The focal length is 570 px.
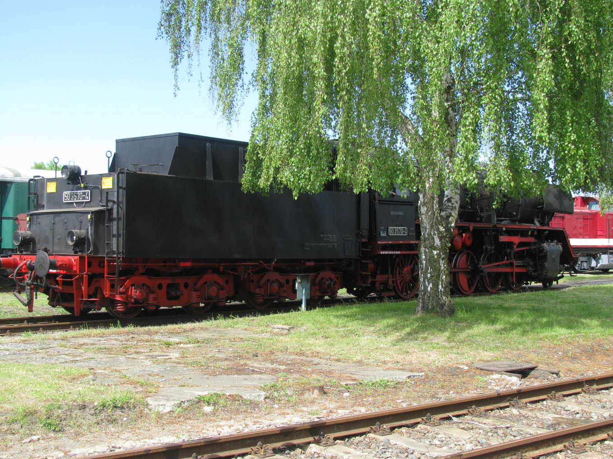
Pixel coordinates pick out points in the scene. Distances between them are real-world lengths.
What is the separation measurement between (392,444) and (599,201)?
25.5m

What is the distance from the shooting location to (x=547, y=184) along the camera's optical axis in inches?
387

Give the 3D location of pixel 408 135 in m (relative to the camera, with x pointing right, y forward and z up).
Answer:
(1.63, 9.07, 1.50)

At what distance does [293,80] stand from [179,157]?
294cm

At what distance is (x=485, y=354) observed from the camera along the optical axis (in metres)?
7.97

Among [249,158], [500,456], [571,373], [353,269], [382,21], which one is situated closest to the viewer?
[500,456]

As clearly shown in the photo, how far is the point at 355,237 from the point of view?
13.6 m

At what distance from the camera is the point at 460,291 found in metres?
16.0

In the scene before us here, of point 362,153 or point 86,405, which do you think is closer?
point 86,405

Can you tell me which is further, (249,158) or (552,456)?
(249,158)

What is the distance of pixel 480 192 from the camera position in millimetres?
16668

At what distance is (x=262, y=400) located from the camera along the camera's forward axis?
5564 mm

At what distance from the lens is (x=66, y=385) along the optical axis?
5.69m

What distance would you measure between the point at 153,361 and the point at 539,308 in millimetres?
8687

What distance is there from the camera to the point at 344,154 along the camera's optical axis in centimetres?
906

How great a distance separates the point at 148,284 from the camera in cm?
1057

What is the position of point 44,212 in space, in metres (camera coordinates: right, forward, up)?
(-5.06, 10.95, 0.32)

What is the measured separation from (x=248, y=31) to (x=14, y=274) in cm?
641

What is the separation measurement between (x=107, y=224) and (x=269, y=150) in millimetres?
3152

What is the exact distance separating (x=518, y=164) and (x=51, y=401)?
296 inches

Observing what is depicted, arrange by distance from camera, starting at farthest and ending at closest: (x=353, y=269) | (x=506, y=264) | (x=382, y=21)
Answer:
(x=506, y=264) > (x=353, y=269) > (x=382, y=21)

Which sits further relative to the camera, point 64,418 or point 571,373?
point 571,373

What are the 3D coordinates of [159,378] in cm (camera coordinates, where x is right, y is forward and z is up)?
(-162, 625, -164)
